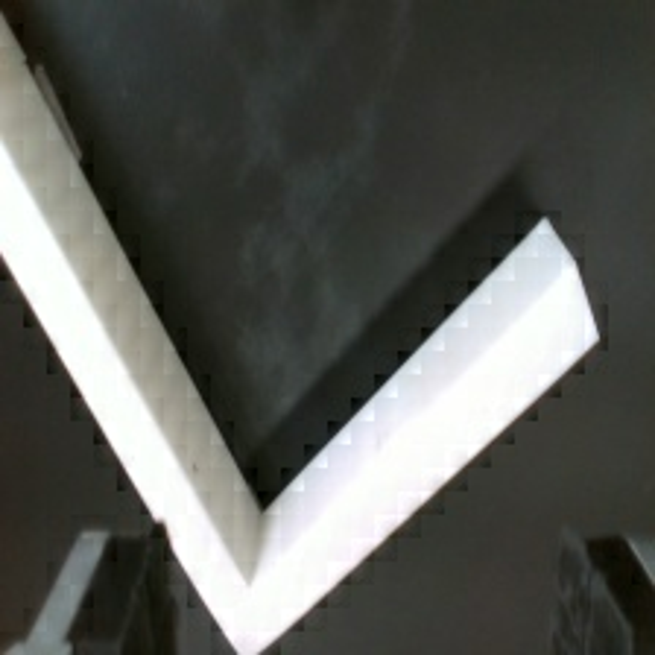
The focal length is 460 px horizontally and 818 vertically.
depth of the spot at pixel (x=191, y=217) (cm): 20
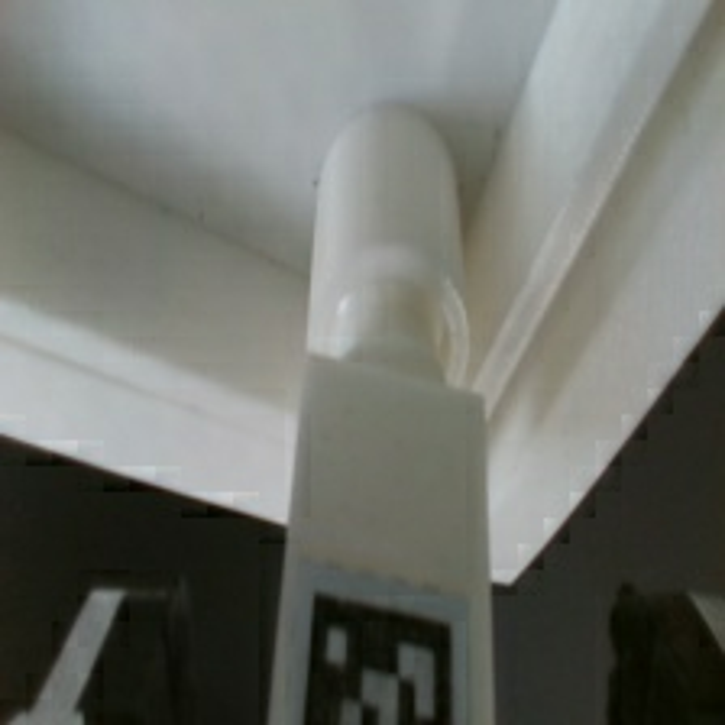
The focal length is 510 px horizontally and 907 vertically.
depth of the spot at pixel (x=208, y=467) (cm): 12
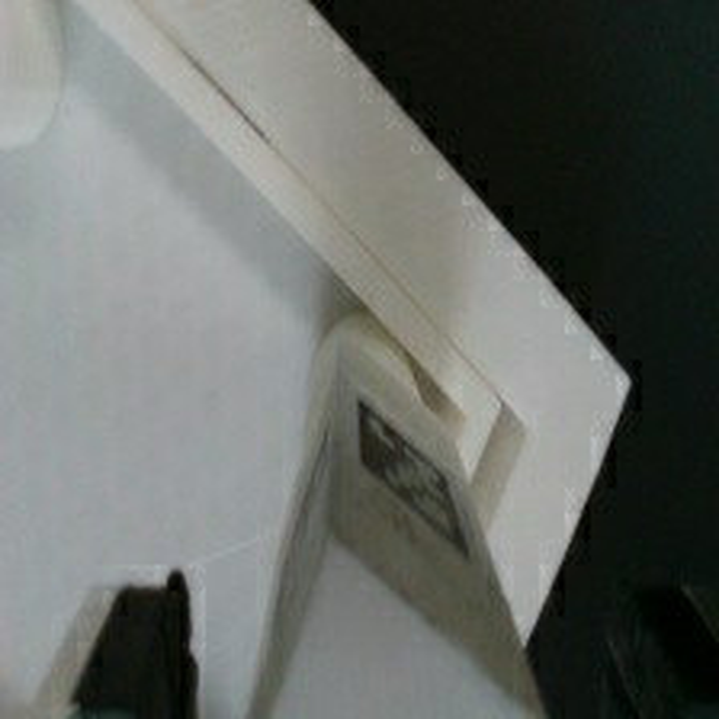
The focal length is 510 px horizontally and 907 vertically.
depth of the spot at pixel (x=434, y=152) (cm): 12
